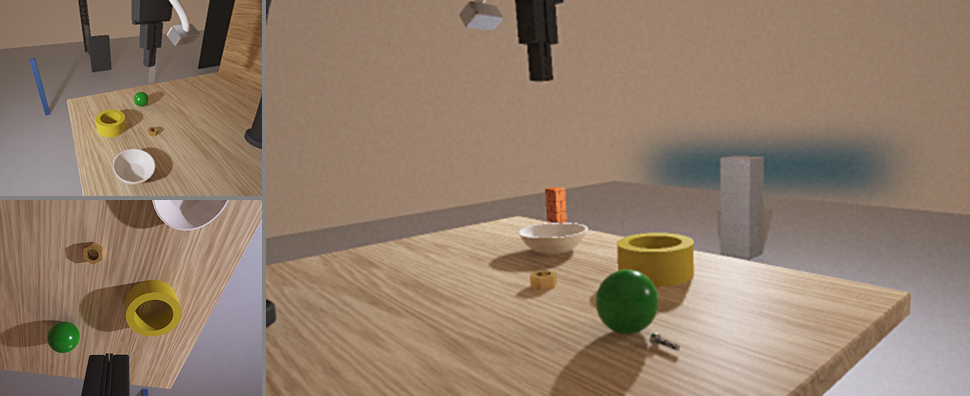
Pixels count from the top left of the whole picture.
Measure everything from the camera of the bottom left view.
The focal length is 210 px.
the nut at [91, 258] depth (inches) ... 14.7
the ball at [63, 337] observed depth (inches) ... 16.2
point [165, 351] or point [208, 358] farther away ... point [208, 358]
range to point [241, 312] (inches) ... 51.7
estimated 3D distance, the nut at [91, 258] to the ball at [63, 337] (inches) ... 6.6
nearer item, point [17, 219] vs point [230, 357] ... point [17, 219]
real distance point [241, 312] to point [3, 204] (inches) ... 53.5
